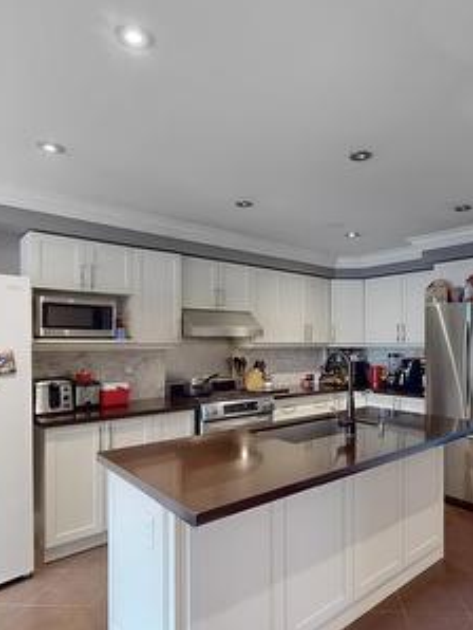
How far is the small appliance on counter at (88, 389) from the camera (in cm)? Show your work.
Edges: (86, 369), (87, 409)
Real size ≈ 31.6 cm
Apparent size = sqrt((87 - 86)^2 + (409 - 369)^2) = 40 px
Focal length ≈ 430 px
Depth = focal length * real size / apparent size = 430 * 31.6 / 40 = 339.7 cm
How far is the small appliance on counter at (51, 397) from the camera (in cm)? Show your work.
Edges: (34, 397), (74, 397)
Real size ≈ 29.2 cm
Apparent size = 74 - 34 = 40 px
Depth = focal length * real size / apparent size = 430 * 29.2 / 40 = 313.9 cm
